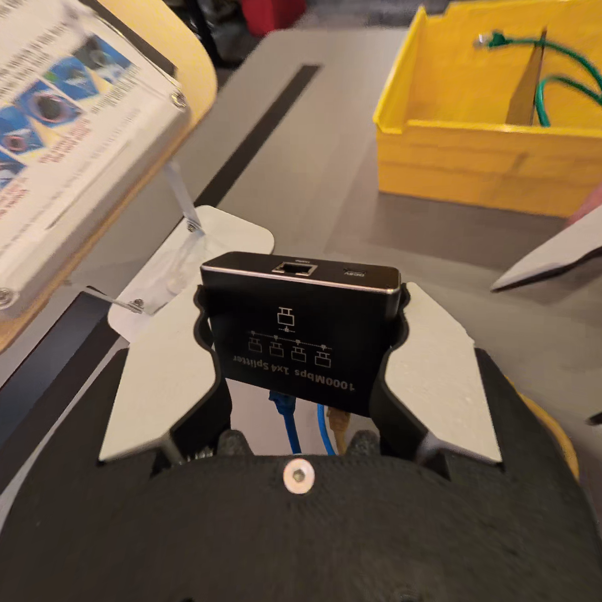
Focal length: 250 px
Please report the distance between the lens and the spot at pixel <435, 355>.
Approximately 0.081 m.

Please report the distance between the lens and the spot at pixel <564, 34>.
Approximately 0.290 m.

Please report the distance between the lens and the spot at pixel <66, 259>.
Approximately 0.180 m.

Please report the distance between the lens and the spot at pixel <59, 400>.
Approximately 0.325 m.

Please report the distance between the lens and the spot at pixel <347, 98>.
Approximately 0.442 m.

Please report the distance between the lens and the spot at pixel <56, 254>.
Approximately 0.170 m.

